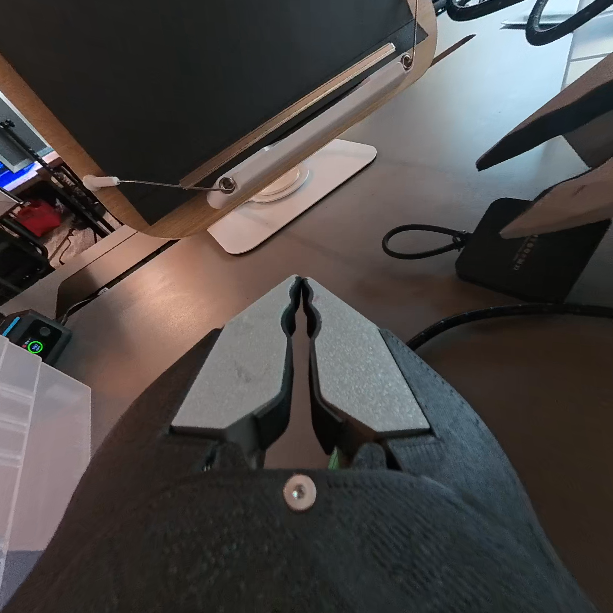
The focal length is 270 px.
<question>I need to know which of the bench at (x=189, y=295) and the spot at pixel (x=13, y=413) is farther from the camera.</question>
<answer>bench at (x=189, y=295)</answer>
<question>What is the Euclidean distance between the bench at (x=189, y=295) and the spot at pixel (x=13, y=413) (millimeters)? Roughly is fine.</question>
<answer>156</answer>
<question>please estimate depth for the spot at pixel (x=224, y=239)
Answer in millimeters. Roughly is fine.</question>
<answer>330</answer>
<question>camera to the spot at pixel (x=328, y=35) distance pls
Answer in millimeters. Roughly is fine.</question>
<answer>213</answer>
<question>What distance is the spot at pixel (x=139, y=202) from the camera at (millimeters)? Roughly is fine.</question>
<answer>187</answer>
